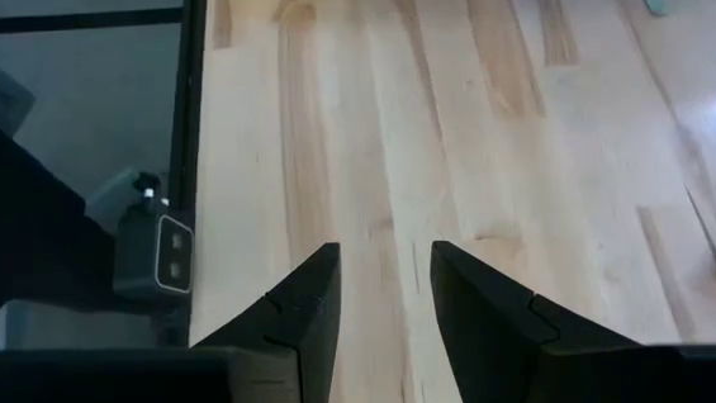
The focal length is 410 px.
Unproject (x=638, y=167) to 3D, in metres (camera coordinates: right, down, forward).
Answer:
(0.213, -0.026, 0.311)

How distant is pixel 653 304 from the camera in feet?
0.910

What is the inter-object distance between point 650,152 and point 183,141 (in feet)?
1.181

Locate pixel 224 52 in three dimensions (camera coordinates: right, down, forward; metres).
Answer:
(-0.112, -0.126, 0.344)

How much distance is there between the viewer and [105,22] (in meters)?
1.356

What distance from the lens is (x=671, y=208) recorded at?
0.985 ft

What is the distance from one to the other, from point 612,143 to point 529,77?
3.26 inches

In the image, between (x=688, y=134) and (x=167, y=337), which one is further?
(x=688, y=134)

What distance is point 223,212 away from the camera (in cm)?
29.6

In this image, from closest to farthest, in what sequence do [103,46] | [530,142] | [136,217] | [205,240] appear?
[136,217] < [205,240] < [530,142] < [103,46]

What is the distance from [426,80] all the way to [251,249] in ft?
0.629

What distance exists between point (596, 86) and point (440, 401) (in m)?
0.273

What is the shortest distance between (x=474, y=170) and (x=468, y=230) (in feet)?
0.155

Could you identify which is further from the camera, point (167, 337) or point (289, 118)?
point (289, 118)

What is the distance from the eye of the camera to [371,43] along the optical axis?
13.72 inches

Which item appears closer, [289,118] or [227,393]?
[227,393]

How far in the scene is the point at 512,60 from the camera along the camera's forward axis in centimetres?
34.4

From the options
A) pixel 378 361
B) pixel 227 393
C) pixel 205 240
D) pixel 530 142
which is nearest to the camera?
pixel 227 393

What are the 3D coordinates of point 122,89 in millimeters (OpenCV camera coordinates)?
(-711, -338, 1224)

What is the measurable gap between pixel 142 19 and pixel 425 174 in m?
1.434

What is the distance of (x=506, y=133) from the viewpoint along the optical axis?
320 mm

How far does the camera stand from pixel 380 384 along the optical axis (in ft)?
0.851

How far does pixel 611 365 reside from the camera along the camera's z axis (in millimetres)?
46
